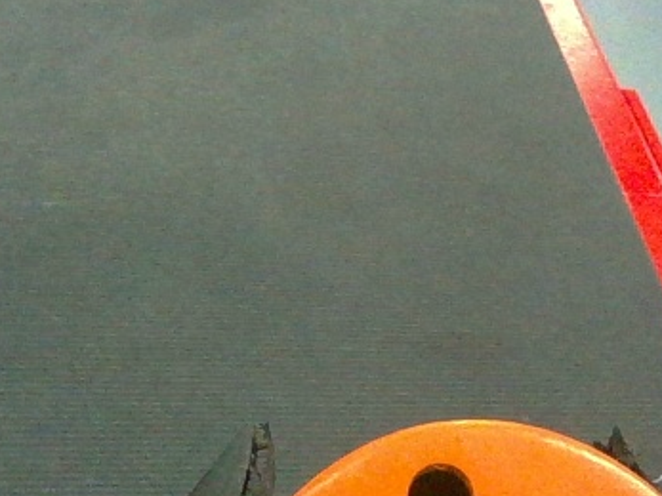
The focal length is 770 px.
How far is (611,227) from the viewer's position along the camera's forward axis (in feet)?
1.195

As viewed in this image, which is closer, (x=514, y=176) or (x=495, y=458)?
(x=495, y=458)

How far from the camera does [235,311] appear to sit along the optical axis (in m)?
0.305

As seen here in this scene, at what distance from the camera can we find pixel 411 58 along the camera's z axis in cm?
45.4

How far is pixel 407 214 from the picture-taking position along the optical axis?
0.356 metres

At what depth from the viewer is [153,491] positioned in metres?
0.251

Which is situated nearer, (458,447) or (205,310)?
(458,447)

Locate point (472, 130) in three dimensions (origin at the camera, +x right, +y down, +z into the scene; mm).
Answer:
(75, -63, 410)

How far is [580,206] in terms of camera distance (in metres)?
0.374

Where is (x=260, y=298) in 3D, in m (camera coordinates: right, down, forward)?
(-0.029, 0.021, 0.311)

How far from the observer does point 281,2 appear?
484 mm

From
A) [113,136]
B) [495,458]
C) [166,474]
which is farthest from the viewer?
[113,136]

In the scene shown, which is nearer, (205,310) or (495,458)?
(495,458)

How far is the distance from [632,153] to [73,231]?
0.287 m

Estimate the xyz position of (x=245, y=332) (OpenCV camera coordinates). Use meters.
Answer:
(-0.033, 0.033, 0.298)

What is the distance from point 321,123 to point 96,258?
0.462ft

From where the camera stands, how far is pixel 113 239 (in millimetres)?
327

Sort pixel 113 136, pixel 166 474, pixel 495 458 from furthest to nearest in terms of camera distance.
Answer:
1. pixel 113 136
2. pixel 166 474
3. pixel 495 458

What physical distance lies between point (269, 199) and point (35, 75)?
152mm

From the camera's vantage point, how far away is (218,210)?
34.5 centimetres

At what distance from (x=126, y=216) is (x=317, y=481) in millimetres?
284

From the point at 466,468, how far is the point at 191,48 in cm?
40.3

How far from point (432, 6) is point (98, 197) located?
265 mm
